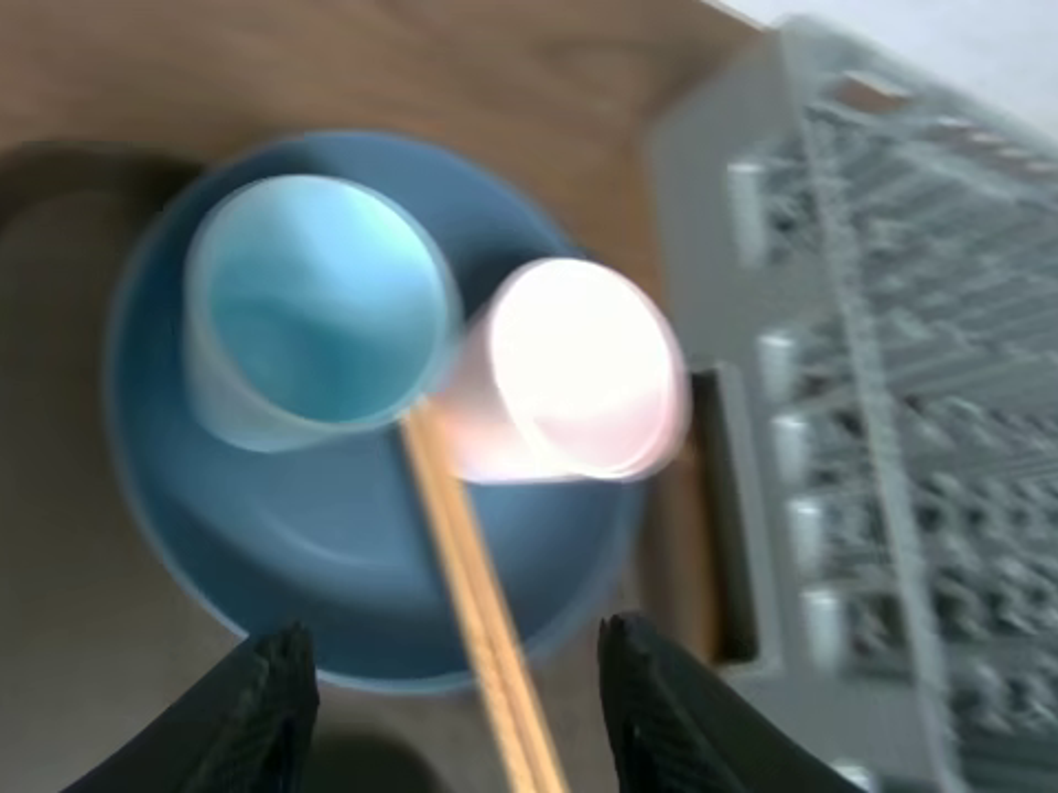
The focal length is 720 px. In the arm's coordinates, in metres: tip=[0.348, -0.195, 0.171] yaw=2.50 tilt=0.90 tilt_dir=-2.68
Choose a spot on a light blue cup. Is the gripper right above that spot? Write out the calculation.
Light blue cup: at (281, 307)
Spot straight below the gripper: (186, 636)
Offset right in the image ≈ 0.020 m
Offset up in the image ≈ 0.124 m
Image right, in the arm's axes = (cos(yaw), sin(yaw)) = (cos(2.50), sin(2.50)) = (-0.801, 0.598)
Image up, in the arm's axes = (-sin(yaw), cos(yaw)) = (-0.598, -0.801)
Move = offset right × image right + offset up × image up = 0.020 × (-0.801, 0.598) + 0.124 × (-0.598, -0.801) = (-0.090, -0.087) m
Goal = tip + move = (0.348, -0.195) + (-0.090, -0.087) = (0.258, -0.282) m
Distance to move = √((-0.090)² + (-0.087)²) = 0.125 m
Lined up (within 0.02 m)? 0.125 ≥ 0.02, so no
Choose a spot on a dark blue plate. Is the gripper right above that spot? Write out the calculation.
Dark blue plate: at (285, 531)
Spot straight below the gripper: (186, 636)
Offset right in the image ≈ 0.031 m
Offset up in the image ≈ 0.037 m
Image right, in the arm's axes = (cos(yaw), sin(yaw)) = (cos(2.50), sin(2.50)) = (-0.801, 0.598)
Image up, in the arm's axes = (-sin(yaw), cos(yaw)) = (-0.598, -0.801)
Move = offset right × image right + offset up × image up = 0.031 × (-0.801, 0.598) + 0.037 × (-0.598, -0.801) = (-0.047, -0.011) m
Goal = tip + move = (0.348, -0.195) + (-0.047, -0.011) = (0.301, -0.206) m
Distance to move = √((-0.047)² + (-0.011)²) = 0.048 m
Lined up (within 0.02 m)? 0.048 ≥ 0.02, so no
